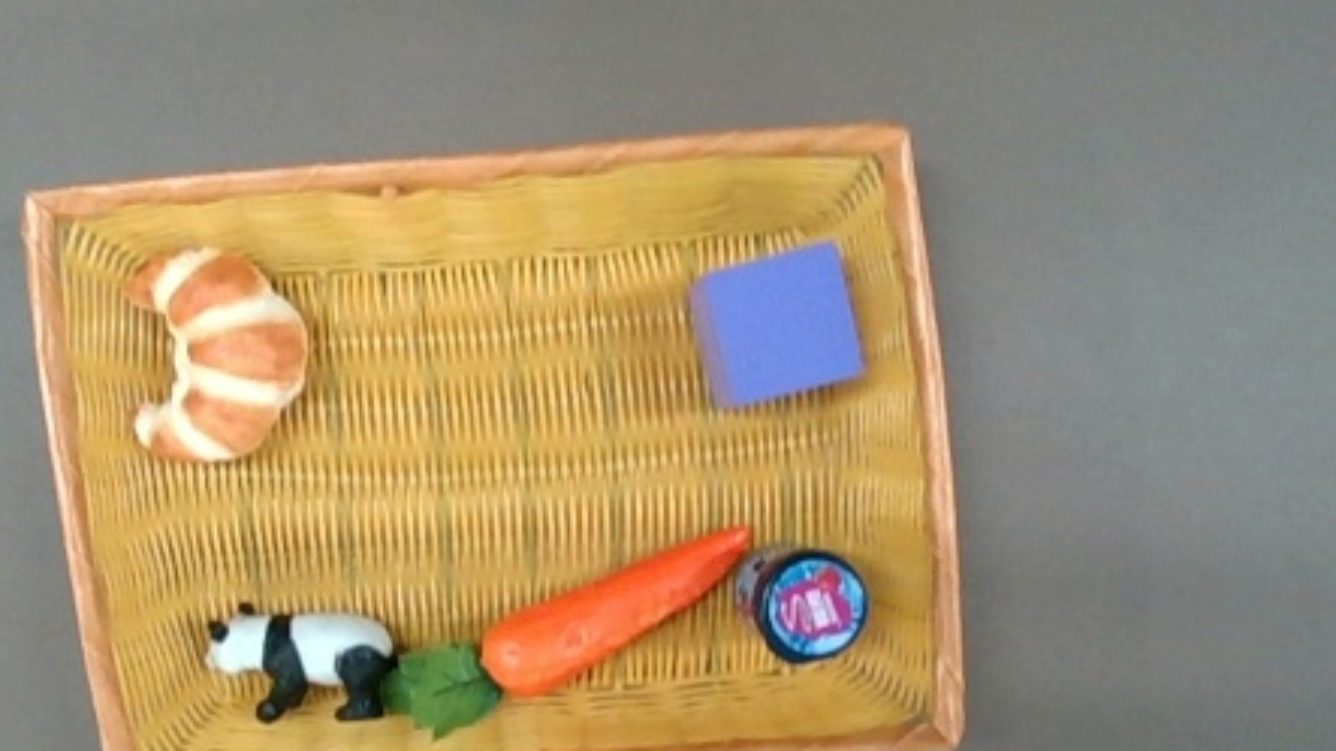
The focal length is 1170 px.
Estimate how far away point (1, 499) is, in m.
0.585
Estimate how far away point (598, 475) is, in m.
0.582
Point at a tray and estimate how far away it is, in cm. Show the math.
Location: (88, 526)
Opposite edges: (62, 504), (946, 433)
Span in pixels = √((946 - 62)² + (504 - 433)²) = 887 px
Physical span ≈ 39.6 cm
Depth = focal length · physical span / span in pixels = 1170 · 39.6 / 887 = 52.2 cm
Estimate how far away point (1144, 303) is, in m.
0.585
